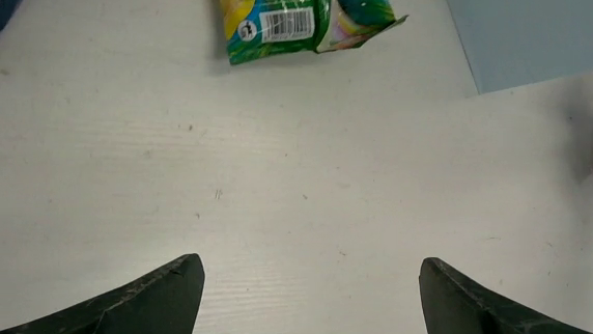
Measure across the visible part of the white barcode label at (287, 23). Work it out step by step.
Real span ≈ 1.7 cm
Endpoints: (286, 11), (289, 40)
Span in pixels = √((289 − 286)² + (40 − 11)²) = 29 px
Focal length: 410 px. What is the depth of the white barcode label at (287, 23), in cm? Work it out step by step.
Depth = focal length × real span / span in pixels = 410 × 1.7 / 29 = 24.0 cm
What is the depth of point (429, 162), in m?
0.374
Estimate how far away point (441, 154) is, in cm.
38.1
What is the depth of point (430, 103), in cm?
37.0
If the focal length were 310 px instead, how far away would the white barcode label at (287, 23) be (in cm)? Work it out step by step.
Depth = focal length × real span / span in pixels = 310 × 1.7 / 29 = 18.2 cm
